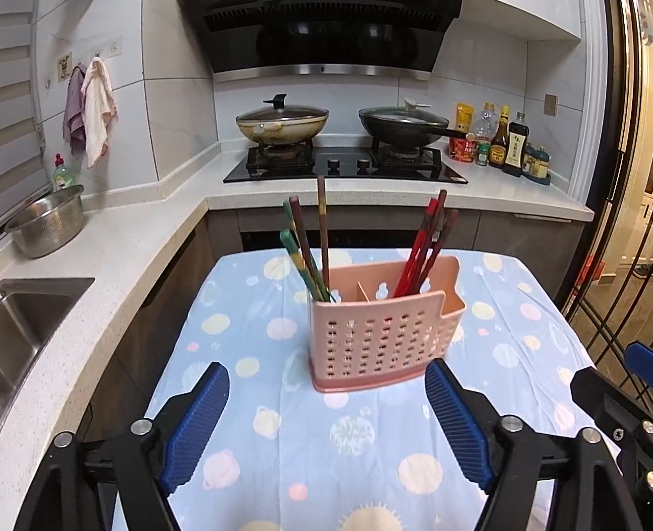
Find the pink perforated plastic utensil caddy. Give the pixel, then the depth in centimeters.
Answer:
(381, 333), 31.0 centimeters

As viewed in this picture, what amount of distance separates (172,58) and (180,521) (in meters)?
1.097

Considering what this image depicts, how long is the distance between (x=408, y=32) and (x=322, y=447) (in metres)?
1.248

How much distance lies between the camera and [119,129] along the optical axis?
2.128 feet

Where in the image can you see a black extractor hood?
(324, 12)

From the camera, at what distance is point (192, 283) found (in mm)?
702

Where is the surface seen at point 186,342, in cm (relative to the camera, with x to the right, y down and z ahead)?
(-21.2, 11.5, 41.9)

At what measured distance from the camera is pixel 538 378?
0.351 meters

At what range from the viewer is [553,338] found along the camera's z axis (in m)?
0.416

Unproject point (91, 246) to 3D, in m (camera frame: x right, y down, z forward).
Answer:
(-0.554, -0.052, 0.563)

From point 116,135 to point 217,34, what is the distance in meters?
0.555

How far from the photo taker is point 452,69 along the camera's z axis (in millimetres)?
1067

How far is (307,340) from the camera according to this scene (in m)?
0.429

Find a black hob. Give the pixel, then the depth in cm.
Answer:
[344, 166], 96.3 cm

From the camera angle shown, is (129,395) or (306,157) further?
(306,157)

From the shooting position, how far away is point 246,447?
290mm

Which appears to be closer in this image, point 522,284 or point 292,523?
point 292,523

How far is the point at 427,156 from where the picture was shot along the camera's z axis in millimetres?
1057

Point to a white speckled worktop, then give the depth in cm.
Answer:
(125, 251), 53.6 cm

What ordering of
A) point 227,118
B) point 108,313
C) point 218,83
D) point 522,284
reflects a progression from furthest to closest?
point 227,118 → point 218,83 → point 522,284 → point 108,313

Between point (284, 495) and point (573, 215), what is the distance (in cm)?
115.6
